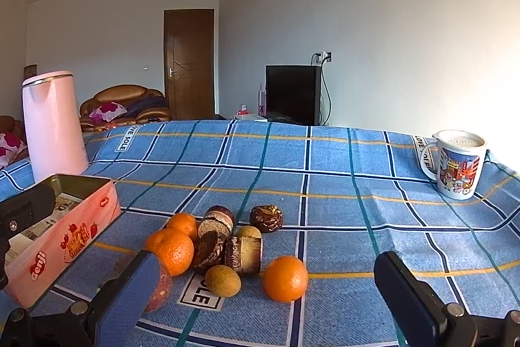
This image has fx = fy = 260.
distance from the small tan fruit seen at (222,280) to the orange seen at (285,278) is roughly fifty millimetres
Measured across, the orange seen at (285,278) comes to thirty-five millimetres.
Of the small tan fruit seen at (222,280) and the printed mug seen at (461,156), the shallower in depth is the small tan fruit.
